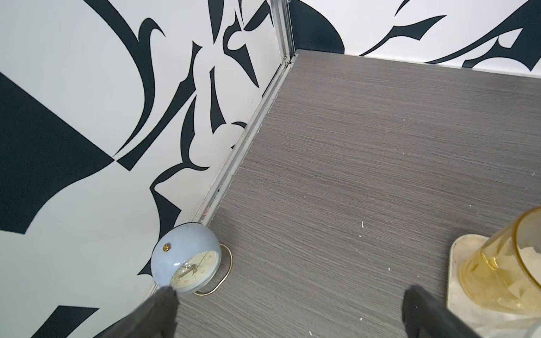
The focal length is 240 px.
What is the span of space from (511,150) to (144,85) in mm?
564

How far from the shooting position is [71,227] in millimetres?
289

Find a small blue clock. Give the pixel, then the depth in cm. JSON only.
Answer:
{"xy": [186, 262], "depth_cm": 30.1}

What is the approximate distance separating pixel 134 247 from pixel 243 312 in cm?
18.9

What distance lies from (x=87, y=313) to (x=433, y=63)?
736 mm

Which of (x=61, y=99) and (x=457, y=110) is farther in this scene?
(x=457, y=110)

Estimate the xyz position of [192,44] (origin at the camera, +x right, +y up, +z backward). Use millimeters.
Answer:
(-120, 180, -373)

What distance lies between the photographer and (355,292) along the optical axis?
313mm

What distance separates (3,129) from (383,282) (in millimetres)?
432

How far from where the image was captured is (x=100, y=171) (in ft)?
0.991

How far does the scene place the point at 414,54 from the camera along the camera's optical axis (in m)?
0.496

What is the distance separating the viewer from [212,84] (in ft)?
1.422

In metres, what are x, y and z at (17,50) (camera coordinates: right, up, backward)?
(-0.212, 0.093, -0.211)

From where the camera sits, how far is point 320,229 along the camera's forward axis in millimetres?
364

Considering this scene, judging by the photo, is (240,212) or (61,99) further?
(240,212)

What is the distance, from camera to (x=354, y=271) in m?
0.325

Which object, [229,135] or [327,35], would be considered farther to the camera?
[327,35]

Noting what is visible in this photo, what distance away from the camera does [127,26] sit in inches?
11.15
